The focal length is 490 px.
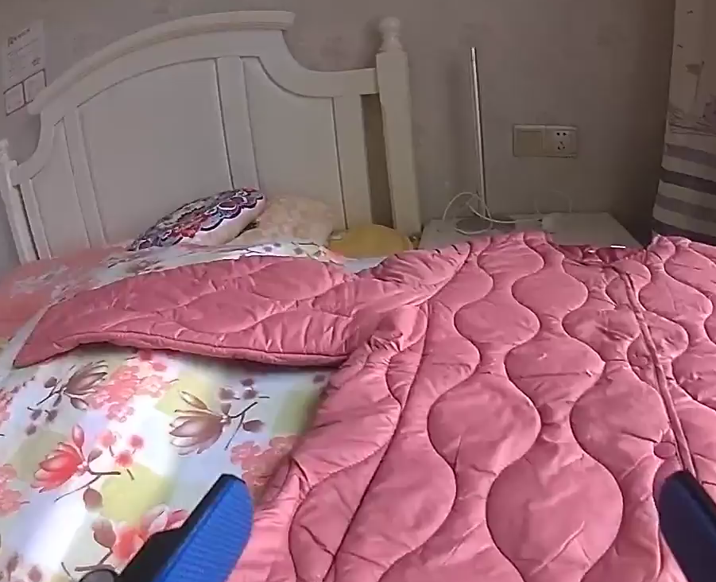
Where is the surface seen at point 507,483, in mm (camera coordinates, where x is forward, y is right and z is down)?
(257, 84, 111)

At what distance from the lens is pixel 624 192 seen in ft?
3.897

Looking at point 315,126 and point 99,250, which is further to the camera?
point 99,250

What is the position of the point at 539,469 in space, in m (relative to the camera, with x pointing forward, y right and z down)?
(0.261, 0.105, 0.105)

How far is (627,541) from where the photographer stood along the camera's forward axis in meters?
0.200

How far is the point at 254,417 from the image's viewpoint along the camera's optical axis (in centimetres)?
39.5

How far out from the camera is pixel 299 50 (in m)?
1.217

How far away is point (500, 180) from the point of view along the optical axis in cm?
125.4

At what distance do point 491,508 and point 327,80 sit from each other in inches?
46.52

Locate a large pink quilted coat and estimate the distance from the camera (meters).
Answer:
[538,439], 0.286 meters

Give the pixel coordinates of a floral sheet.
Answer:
[85,447]

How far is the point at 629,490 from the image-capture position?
0.228 m

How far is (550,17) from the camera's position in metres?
1.059

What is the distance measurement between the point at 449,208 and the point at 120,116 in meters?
1.051

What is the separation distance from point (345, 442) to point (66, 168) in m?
1.605

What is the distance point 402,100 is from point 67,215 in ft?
3.942

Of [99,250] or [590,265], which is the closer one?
[590,265]

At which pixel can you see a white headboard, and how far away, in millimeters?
(204, 129), 1315 millimeters

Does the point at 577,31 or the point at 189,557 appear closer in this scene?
the point at 189,557

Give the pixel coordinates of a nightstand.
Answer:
(551,223)

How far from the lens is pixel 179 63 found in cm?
124.7
